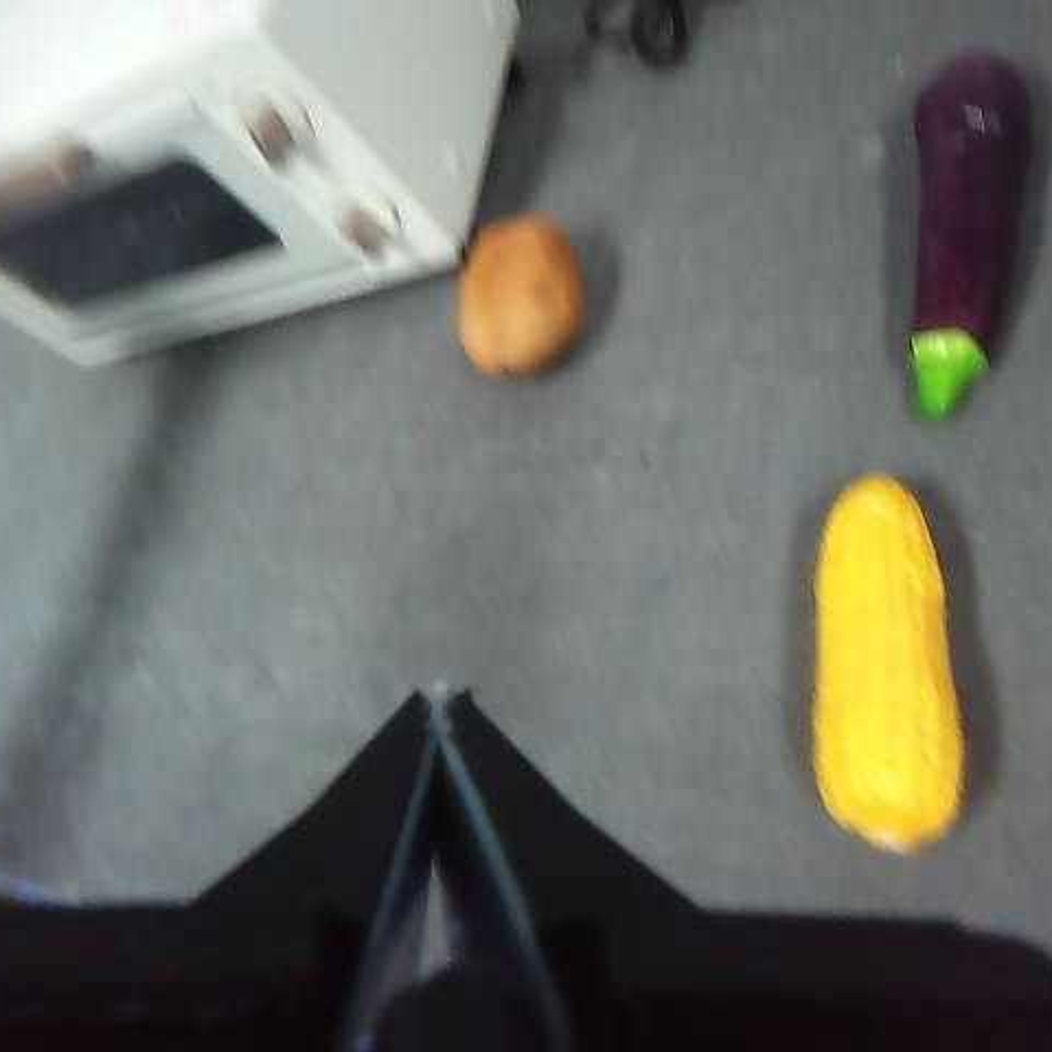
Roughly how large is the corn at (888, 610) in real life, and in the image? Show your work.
Actual size ≈ 13.2 cm
Endpoints: (888, 478), (888, 849)
Apparent size = 849 − 478 = 371 px
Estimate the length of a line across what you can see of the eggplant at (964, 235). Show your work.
Actual size ≈ 3.7 cm
Endpoints: (920, 235), (1018, 236)
Apparent size = √((1018 − 920)² + (236 − 235)²) = 98 px
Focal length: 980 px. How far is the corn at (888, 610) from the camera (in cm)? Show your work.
Distance from the camera = focal length × actual size / apparent size = 980 × 13.2 / 371 = 34.9 cm
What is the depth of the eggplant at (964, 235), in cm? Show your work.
Distance from the camera = focal length × actual size / apparent size = 980 × 3.7 / 98 = 37.0 cm
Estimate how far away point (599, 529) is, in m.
0.461
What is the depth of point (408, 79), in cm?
52.4
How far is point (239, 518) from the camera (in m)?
0.609
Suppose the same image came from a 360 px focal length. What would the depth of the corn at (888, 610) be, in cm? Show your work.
Distance from the camera = focal length × actual size / apparent size = 360 × 13.2 / 371 = 12.8 cm
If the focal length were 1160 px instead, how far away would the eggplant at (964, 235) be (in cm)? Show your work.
Distance from the camera = focal length × actual size / apparent size = 1160 × 3.7 / 98 = 43.8 cm
